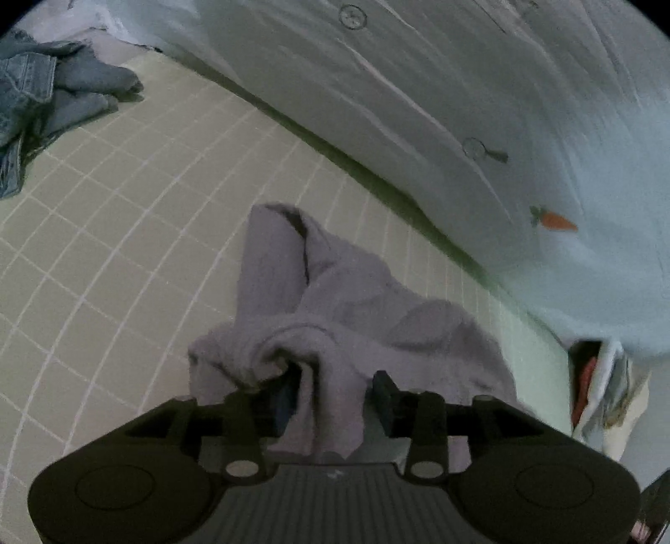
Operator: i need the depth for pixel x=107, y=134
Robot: Roughly 230 millimetres.
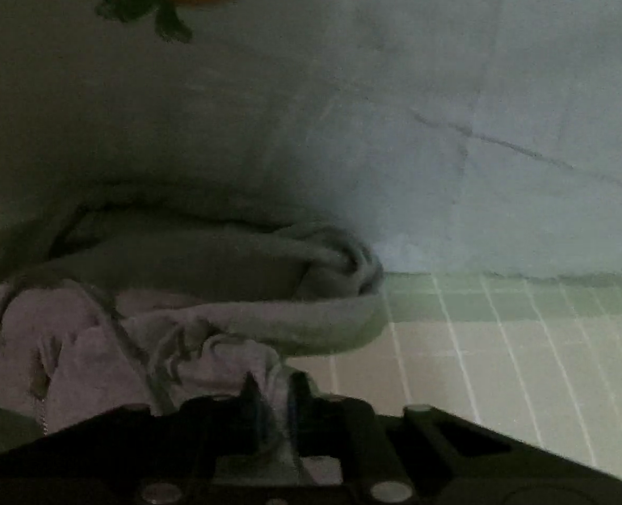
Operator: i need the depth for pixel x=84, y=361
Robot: Roughly 143 millimetres.
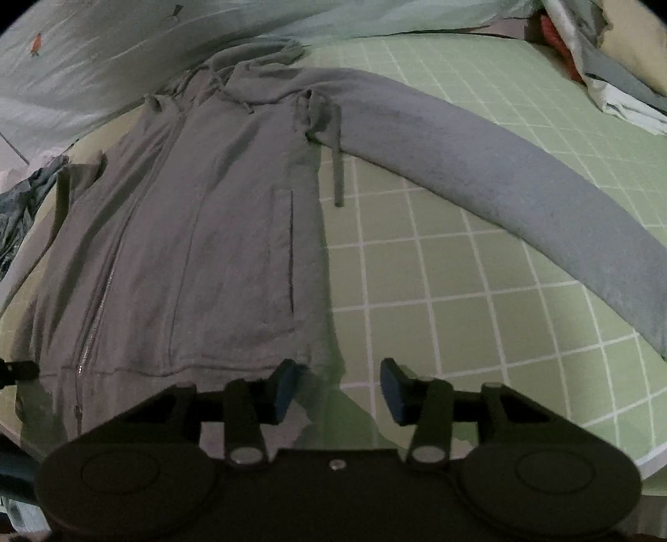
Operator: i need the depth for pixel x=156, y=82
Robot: Roughly 443 millimetres.
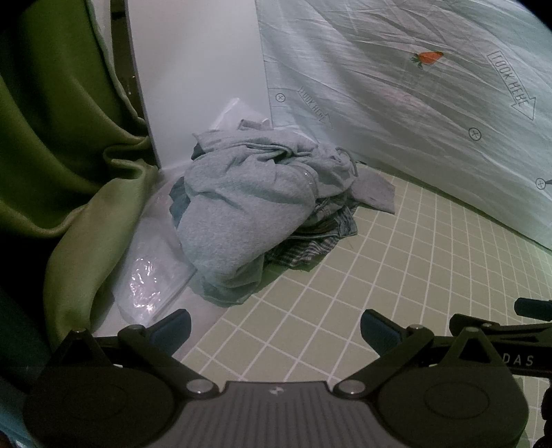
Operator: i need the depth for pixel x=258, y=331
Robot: Roughly 265 millimetres.
